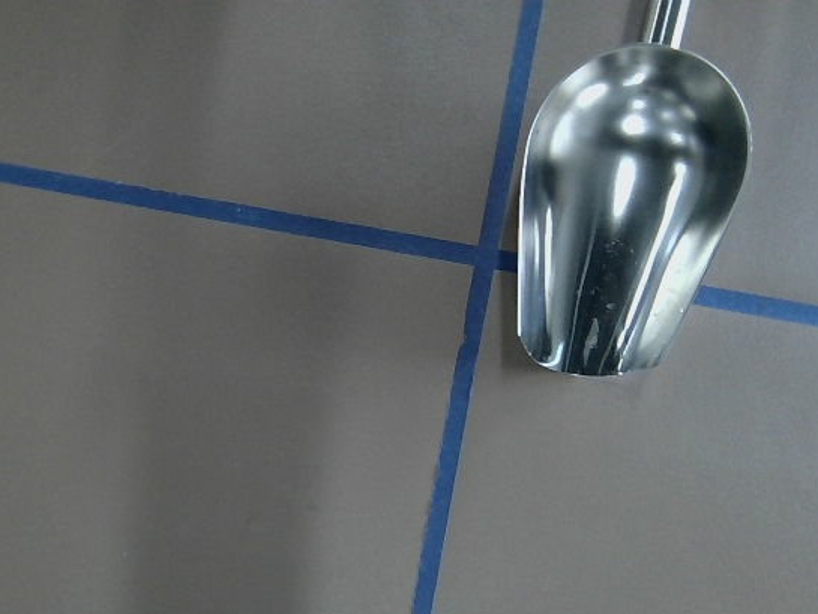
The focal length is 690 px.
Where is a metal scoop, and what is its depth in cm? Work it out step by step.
Position in the image: (637, 150)
Opposite edges: (556, 369), (680, 37)
Apparent span = √((680 - 556)² + (369 - 37)²) = 354 px
True span ≈ 17.1 cm
Depth = focal length · true span / apparent span = 690 · 17.1 / 354 = 33.3 cm
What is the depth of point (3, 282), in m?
0.350
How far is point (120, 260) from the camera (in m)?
0.348
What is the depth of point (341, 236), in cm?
34.5
